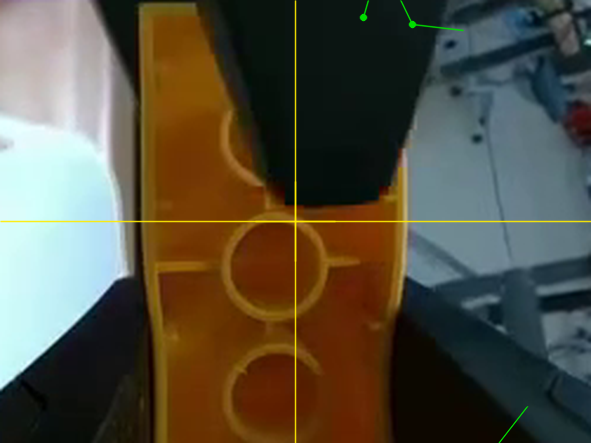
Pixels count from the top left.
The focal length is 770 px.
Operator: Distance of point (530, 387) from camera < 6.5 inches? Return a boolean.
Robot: true
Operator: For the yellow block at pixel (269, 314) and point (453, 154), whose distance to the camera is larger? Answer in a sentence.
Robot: Between the yellow block at pixel (269, 314) and point (453, 154), the greater distance from the camera belongs to point (453, 154).
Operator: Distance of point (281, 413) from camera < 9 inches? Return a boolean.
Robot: true
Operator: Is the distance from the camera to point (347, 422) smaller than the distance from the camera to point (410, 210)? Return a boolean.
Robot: true
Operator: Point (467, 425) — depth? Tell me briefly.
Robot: The camera sees point (467, 425) at a depth of 3.0 inches.
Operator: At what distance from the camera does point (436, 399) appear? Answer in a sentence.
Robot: The distance between the camera and point (436, 399) comes out to 3.3 inches.
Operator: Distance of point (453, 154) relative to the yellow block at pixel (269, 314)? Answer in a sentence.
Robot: A straight line from the yellow block at pixel (269, 314) to point (453, 154) would be 168.0 inches long.
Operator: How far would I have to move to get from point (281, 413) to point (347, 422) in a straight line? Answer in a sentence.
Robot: Point (347, 422) lies at a distance from point (281, 413) of about 0.3 inches.
